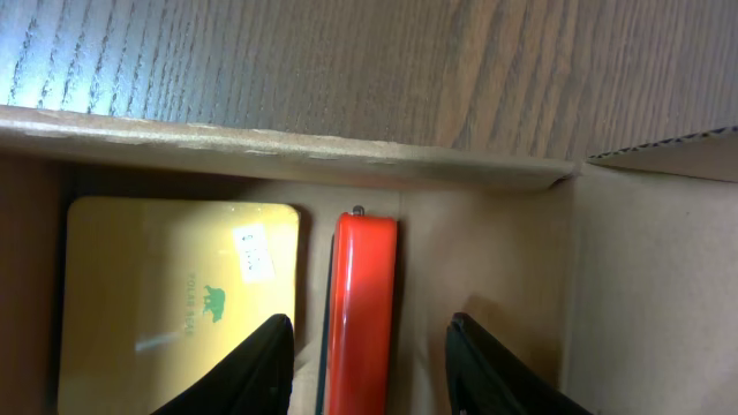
Prompt: Quick one: lateral offset from the jaws to the yellow notebook? Give it in centimetres.
Response: About 7.0 cm left, I think.

Prompt: Determine the axial distance between the fingertips and the paper sticker. Give it in centimetres.
Response: Close to 5.5 cm.

Prompt: In which direction and by how much should the end effector translate sideways to align with the paper sticker? Give it in centimetres.
Response: From here, 4.5 cm left.

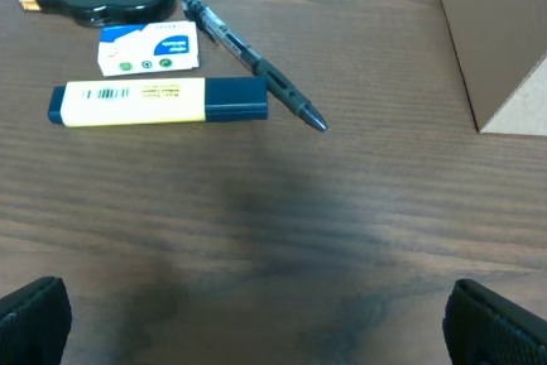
Prompt: Quick one: lateral offset from the jaws to the dark pen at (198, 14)? Give it in centimetres.
Response: About 3.5 cm left, I think.

Prompt: Determine the axial distance between the fingertips and the dark pen. Give it in centimetres.
Response: Close to 20.2 cm.

Prompt: In which direction and by how much should the end effector translate sideways to align with the highlighter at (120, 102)? Give it in centimetres.
Response: From here, 7.0 cm left.

